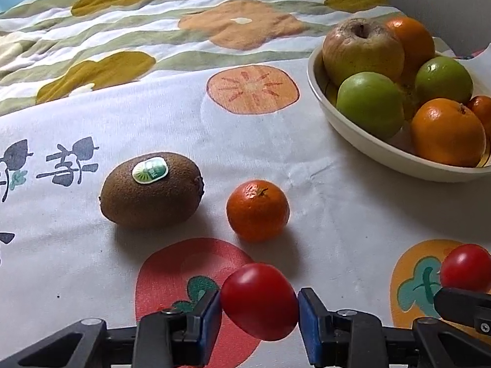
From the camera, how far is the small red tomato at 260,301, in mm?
140 millimeters

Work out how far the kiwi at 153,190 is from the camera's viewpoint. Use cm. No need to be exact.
20 centimeters

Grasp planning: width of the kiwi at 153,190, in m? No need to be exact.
0.04 meters

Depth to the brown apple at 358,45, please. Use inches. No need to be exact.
10 inches

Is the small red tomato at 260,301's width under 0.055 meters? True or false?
true

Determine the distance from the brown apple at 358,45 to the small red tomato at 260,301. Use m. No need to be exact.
0.23 meters

